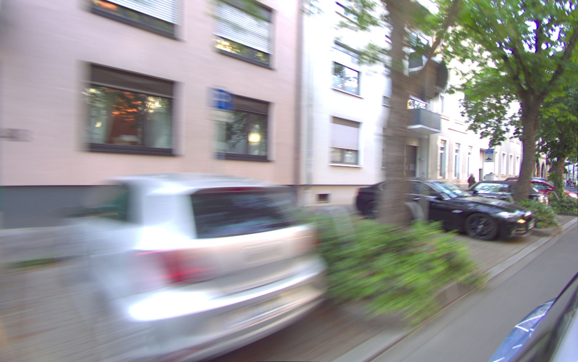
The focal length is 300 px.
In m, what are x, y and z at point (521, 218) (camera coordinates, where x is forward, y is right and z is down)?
(6.94, 5.50, 0.92)

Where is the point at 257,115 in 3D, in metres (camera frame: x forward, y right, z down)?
(10.45, -0.95, -2.08)

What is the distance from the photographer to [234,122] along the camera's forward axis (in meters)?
14.1

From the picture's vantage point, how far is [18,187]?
6017 mm

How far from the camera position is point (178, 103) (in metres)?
8.13

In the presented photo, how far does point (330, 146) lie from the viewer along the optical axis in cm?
1197

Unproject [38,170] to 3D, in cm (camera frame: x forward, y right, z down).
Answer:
(620, -513, -14)

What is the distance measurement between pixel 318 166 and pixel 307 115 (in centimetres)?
193

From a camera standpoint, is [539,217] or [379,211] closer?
[379,211]

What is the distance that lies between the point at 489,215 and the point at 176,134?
8144 mm

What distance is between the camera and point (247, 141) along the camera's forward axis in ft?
31.8

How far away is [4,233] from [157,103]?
4.41 meters

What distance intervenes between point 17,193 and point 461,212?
32.8 feet

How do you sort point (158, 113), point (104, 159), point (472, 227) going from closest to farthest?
point (104, 159) → point (472, 227) → point (158, 113)

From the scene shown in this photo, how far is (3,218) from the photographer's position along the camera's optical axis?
589 cm

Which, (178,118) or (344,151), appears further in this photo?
(344,151)

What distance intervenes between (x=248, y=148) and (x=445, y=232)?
616 cm

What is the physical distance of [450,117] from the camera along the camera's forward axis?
1963cm

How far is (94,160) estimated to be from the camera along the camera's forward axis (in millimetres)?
6844

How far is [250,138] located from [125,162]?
380 centimetres

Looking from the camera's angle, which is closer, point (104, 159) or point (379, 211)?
point (379, 211)

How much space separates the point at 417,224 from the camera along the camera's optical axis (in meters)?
8.91

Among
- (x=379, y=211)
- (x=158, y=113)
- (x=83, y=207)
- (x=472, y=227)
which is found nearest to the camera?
(x=83, y=207)
